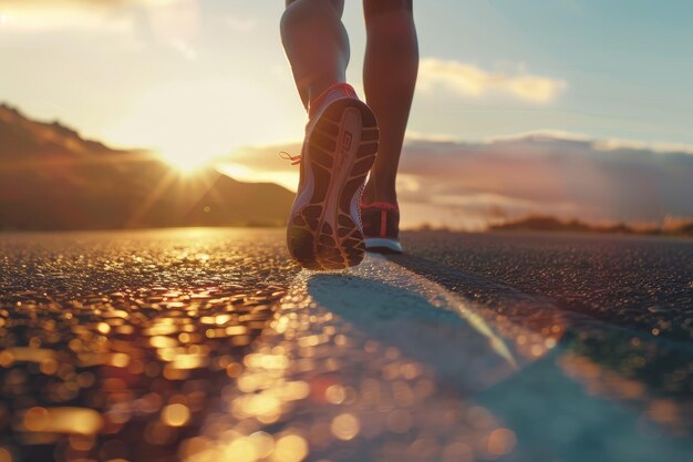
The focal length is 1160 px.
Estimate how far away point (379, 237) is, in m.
1.797
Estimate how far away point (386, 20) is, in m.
1.767
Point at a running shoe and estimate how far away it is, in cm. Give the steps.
Pixel: (333, 181)
Edge pixels: (320, 267), (344, 83)
Size in pixels = √((344 − 320)² + (267 − 83)²) = 186 px
Real size ≈ 23.5 cm
Distance from the camera = focal length × real size / size in pixels = 1160 × 23.5 / 186 = 146.6 cm
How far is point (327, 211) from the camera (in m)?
1.469
